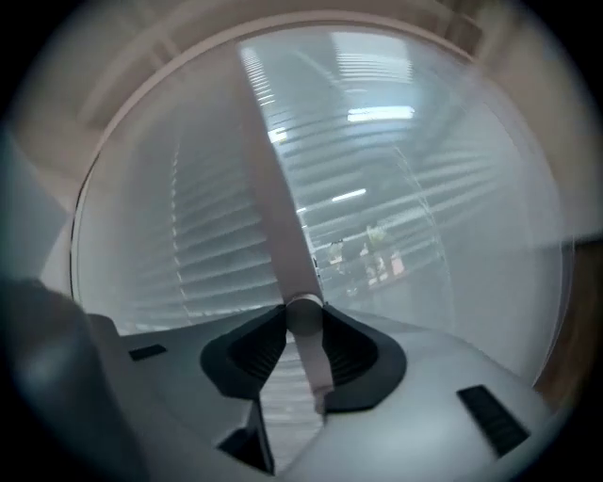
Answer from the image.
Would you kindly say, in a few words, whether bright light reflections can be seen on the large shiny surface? Yes, they can
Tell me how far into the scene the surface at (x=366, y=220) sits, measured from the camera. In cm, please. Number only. 14.3
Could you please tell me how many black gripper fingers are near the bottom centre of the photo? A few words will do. Two fingers
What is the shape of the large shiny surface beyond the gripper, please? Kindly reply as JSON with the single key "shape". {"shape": "round"}
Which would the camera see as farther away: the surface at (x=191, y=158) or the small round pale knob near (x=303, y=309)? surface at (x=191, y=158)
